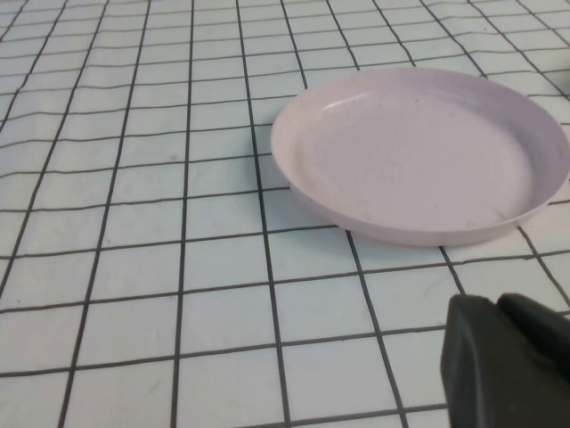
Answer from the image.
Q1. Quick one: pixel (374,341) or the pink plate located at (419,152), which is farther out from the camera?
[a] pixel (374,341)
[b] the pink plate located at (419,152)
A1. [b]

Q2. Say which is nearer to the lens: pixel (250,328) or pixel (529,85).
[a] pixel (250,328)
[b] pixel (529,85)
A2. [a]

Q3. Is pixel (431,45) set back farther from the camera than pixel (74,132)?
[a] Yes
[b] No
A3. [a]

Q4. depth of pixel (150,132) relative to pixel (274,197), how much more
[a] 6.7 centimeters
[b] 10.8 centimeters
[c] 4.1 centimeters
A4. [a]

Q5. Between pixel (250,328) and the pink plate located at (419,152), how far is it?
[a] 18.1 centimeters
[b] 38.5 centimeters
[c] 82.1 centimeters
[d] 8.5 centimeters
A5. [a]

